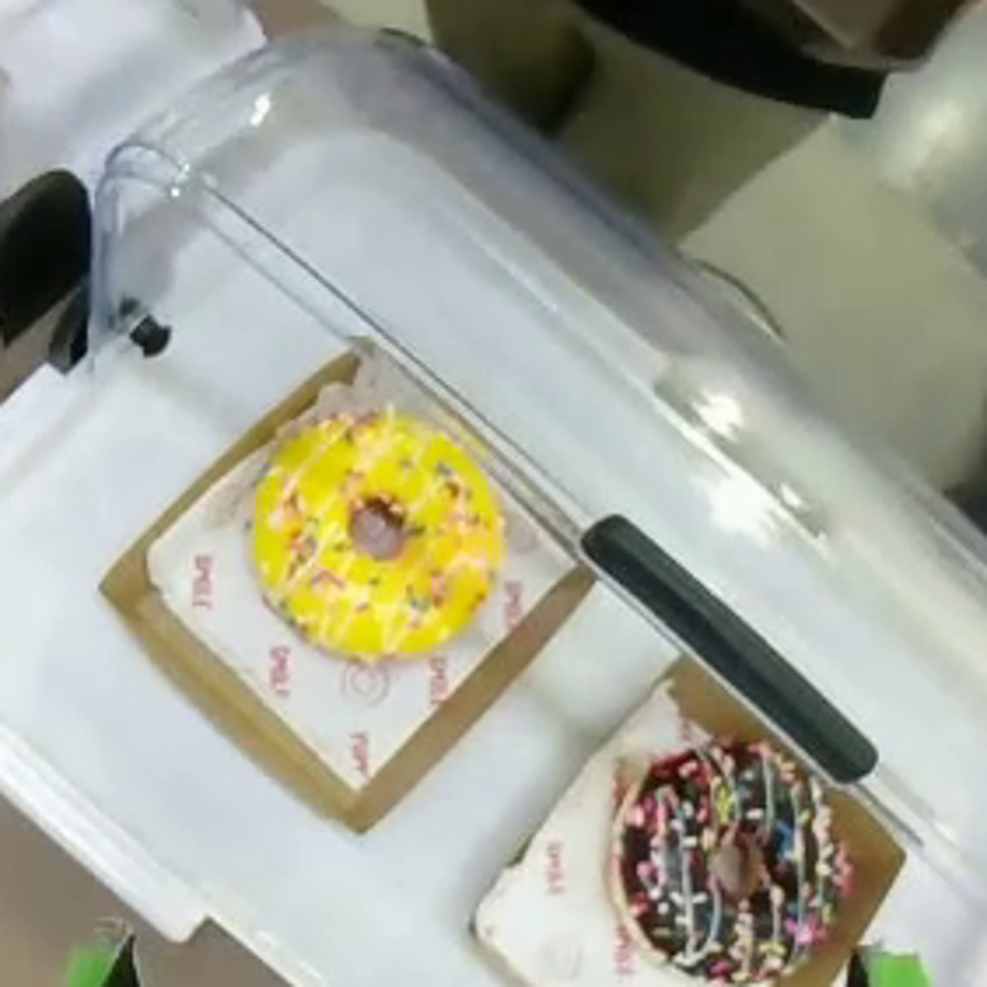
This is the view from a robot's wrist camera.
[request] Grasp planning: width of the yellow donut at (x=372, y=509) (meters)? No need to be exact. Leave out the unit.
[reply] 0.09
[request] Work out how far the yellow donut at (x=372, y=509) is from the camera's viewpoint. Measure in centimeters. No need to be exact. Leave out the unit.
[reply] 47
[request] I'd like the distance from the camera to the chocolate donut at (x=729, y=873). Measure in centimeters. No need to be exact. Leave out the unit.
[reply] 46
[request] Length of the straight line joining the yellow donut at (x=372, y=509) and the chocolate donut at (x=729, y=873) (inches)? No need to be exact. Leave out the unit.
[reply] 8
